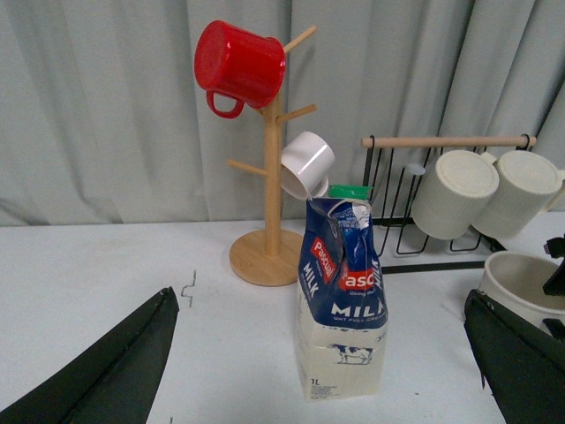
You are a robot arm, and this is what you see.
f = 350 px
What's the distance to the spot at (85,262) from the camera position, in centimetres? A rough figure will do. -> 52 centimetres
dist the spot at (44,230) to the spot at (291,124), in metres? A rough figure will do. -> 0.45 metres
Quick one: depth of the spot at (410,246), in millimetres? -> 550 millimetres
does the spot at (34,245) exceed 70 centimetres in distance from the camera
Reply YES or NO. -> NO
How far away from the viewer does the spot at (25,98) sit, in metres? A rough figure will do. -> 0.46 metres
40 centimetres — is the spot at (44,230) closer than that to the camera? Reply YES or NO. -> NO
